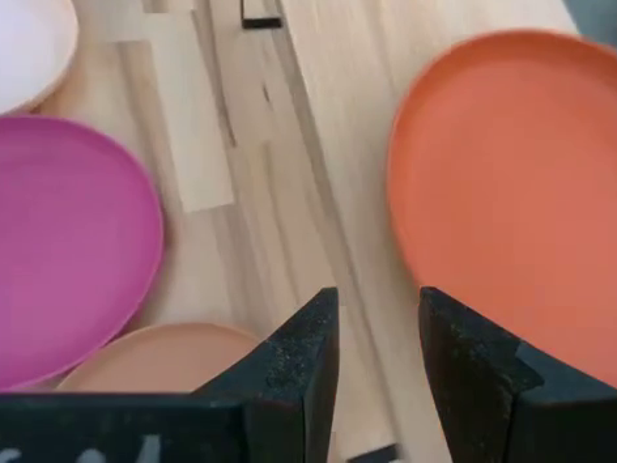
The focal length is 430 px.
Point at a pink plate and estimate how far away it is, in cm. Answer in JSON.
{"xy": [46, 220], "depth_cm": 31.8}
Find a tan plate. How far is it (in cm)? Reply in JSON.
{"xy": [1, 33], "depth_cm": 36.1}
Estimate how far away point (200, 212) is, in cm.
34.4
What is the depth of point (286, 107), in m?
0.396
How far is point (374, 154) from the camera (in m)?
0.397
